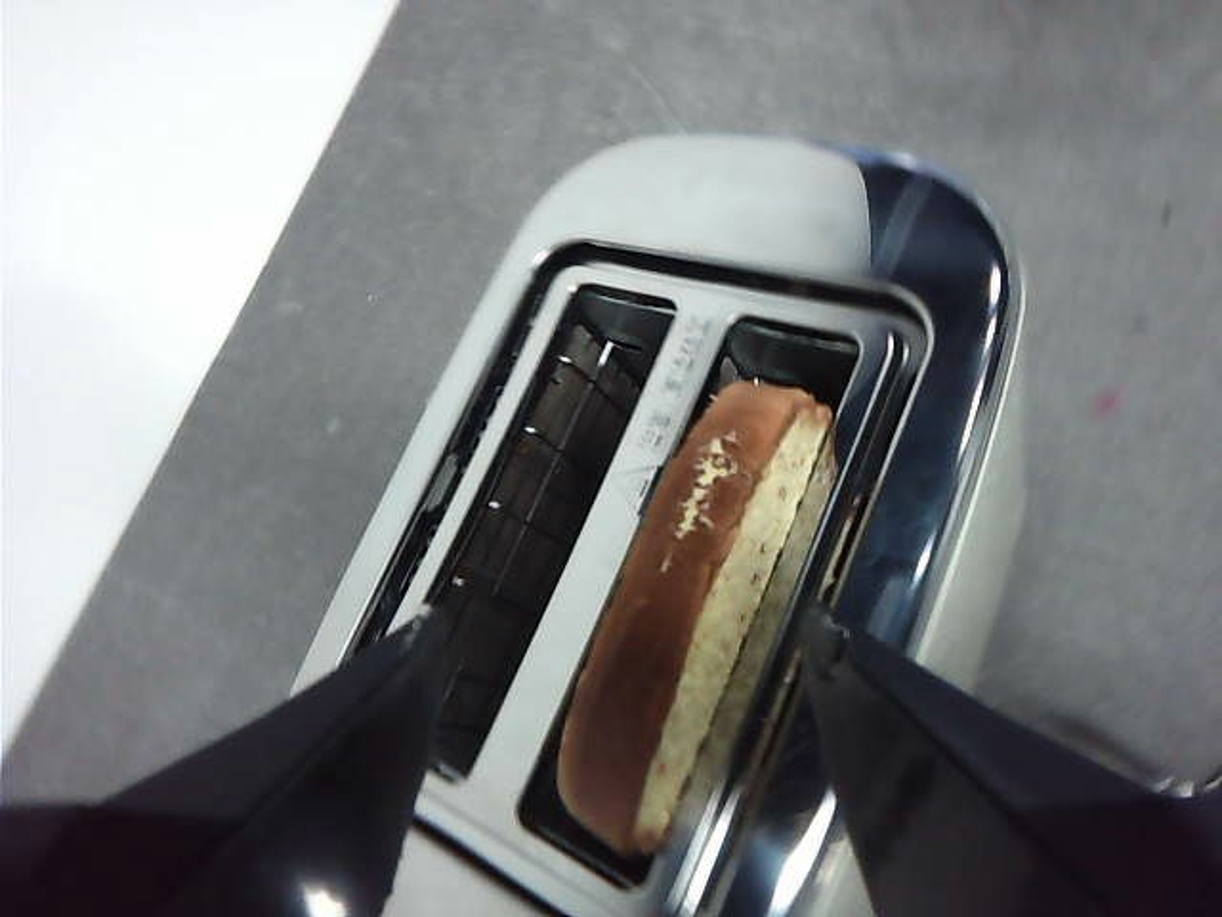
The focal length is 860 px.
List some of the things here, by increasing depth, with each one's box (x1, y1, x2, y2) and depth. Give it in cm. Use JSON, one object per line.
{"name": "brown bread slice", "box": [558, 382, 832, 854], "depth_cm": 16.2}
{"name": "silver toaster", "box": [296, 136, 1023, 915], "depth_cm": 25.6}

